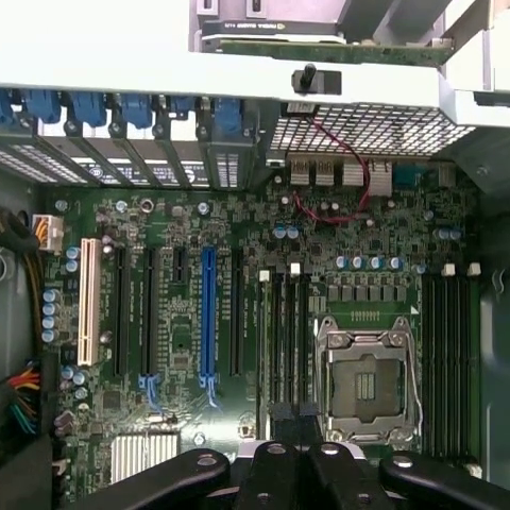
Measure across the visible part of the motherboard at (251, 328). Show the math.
Real span ~ 28.5 cm
Edge pixels: (45, 346), (436, 312)
Span in pixels = sqrt((436 - 45)**2 + (346 - 312)**2) = 392 px
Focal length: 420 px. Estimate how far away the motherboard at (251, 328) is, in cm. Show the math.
Depth = focal length * real span / span in pixels = 420 * 28.5 / 392 = 30.5 cm
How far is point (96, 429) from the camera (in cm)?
29.1
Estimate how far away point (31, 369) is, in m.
0.265
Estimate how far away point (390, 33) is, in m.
0.340
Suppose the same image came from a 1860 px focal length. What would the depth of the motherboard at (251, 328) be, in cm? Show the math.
Depth = focal length * real span / span in pixels = 1860 * 28.5 / 392 = 135.2 cm
